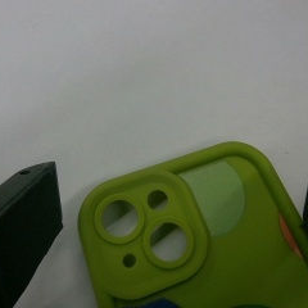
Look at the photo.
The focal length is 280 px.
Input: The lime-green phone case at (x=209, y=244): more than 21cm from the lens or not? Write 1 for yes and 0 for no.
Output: 0
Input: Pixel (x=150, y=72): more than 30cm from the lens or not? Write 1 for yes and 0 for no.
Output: 0
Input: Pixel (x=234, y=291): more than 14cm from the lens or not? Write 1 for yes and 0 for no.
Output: 0
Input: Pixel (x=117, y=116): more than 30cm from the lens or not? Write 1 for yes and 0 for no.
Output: 0
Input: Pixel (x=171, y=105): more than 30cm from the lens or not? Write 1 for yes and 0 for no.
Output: 0
